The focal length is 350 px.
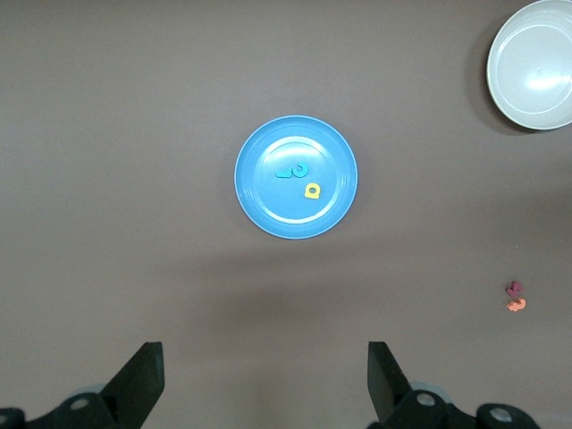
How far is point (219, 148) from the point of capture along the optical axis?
0.57 meters

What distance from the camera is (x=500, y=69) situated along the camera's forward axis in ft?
1.85

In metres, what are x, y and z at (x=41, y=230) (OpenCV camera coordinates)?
(-0.413, 0.020, 0.574)

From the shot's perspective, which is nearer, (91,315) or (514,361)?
(91,315)

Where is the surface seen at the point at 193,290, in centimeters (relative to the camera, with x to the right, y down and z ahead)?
(-16.5, 12.4, 59.7)

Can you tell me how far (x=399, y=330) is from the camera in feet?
2.04

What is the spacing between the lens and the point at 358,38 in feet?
1.81

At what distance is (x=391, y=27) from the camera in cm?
55.0

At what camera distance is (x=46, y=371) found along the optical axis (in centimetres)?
60.8

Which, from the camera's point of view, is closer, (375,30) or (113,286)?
(375,30)

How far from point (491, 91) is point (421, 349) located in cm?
45.6

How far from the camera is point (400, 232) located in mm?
598

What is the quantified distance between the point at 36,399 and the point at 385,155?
2.453 ft

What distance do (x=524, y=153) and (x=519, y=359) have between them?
14.92 inches

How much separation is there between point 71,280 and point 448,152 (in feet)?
2.22

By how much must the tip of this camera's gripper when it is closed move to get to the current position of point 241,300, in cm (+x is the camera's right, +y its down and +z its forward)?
(-7.2, 8.1, 43.9)

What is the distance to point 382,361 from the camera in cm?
12.9

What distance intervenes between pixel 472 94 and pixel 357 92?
0.632 feet

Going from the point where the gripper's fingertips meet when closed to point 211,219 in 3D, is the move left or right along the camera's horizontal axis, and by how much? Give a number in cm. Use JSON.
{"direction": "left", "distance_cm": 12.0}

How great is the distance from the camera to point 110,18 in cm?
53.3

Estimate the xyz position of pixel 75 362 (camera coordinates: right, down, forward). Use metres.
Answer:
(-0.378, 0.255, 0.608)

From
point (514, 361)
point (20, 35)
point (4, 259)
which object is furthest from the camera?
point (514, 361)

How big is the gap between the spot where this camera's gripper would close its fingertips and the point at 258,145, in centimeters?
43.0

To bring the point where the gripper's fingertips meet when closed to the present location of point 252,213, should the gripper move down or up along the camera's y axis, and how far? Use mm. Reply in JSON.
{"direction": "up", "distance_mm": 71}

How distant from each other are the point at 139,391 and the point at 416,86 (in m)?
0.58

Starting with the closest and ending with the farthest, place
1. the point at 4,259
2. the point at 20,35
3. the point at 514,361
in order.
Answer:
the point at 20,35, the point at 4,259, the point at 514,361

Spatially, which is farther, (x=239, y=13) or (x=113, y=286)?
(x=113, y=286)
